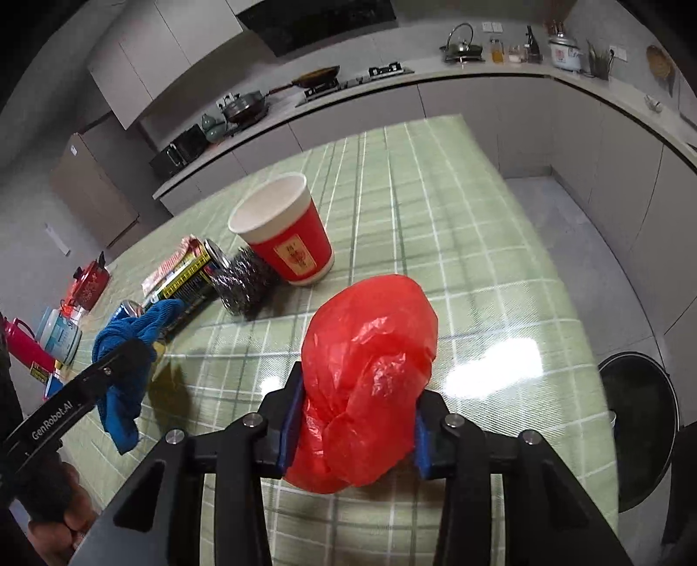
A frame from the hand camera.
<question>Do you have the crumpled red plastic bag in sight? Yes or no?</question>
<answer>yes</answer>
